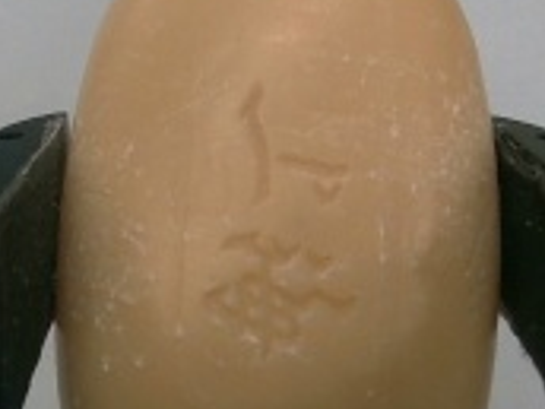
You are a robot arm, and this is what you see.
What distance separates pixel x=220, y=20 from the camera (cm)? Close to 8.0 cm.
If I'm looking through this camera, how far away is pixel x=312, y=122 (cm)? It's 7.8 cm away.
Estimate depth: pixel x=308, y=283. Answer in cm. It's roughly 7.4 cm from the lens.
